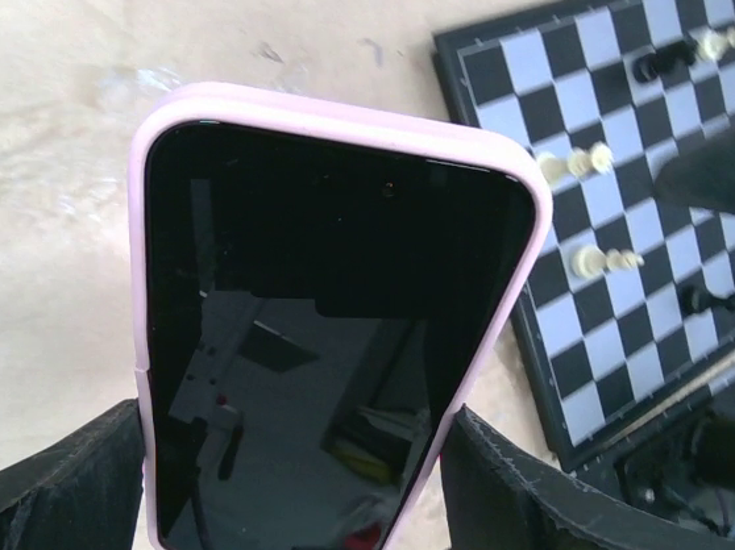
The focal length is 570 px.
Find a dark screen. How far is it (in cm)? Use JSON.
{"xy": [311, 342], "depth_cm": 11.7}
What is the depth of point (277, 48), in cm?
32.8
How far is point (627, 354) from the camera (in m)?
0.431
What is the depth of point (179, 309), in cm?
11.1
